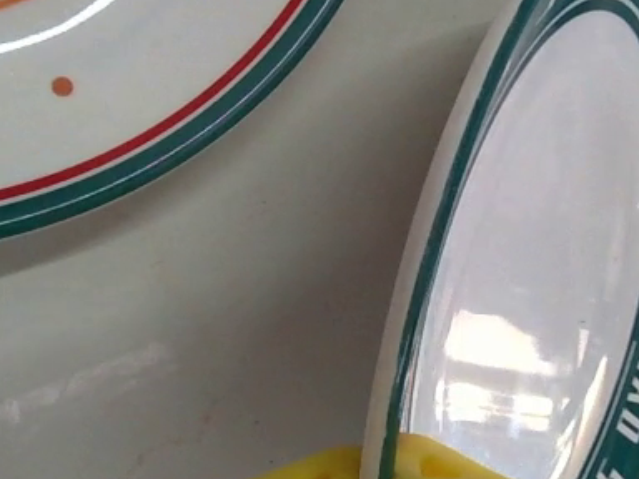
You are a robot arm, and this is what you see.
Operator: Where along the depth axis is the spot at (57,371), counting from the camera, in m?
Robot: 0.131 meters.
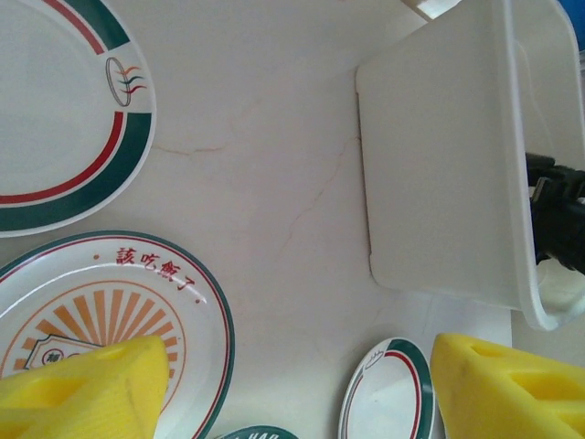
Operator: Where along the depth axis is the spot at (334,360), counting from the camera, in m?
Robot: 0.382 meters.
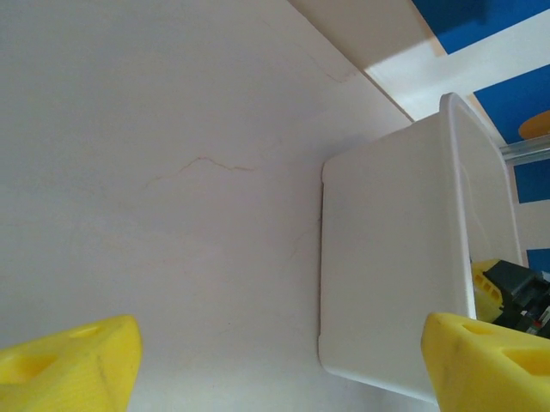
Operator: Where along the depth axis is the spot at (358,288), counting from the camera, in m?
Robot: 0.369 meters.
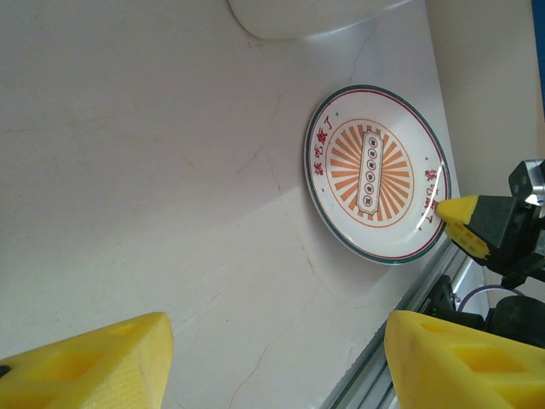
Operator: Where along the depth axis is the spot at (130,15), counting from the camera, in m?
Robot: 0.193 meters.
